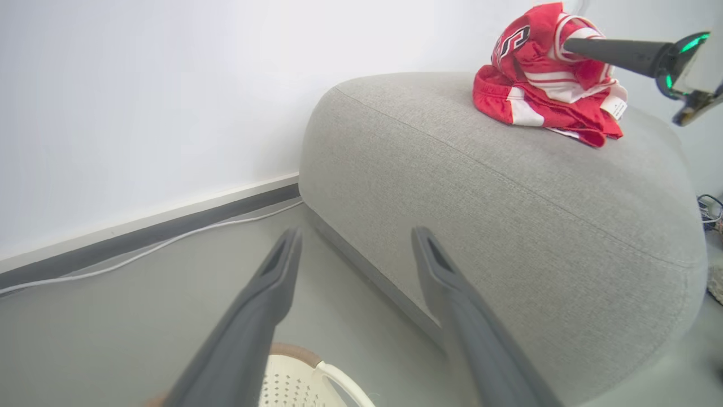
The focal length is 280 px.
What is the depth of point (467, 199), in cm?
30.4
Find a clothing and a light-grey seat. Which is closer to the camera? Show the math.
Clothing: pixel (542, 85), depth ≈ 33.2 cm
Light-grey seat: pixel (480, 186), depth ≈ 29.8 cm
Comparison: 29.8 < 33.2
Closer: light-grey seat
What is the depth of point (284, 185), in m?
0.695
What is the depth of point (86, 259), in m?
0.458
